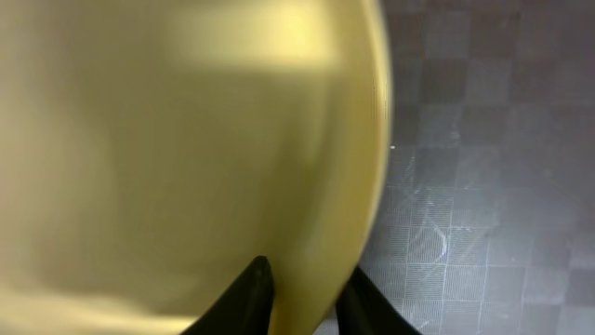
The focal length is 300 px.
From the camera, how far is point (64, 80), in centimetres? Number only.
9.4
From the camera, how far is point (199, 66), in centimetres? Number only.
9.1
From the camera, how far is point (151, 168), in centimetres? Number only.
9.7
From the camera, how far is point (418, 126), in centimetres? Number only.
9.0
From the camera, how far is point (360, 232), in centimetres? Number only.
9.7
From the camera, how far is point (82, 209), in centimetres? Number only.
10.0
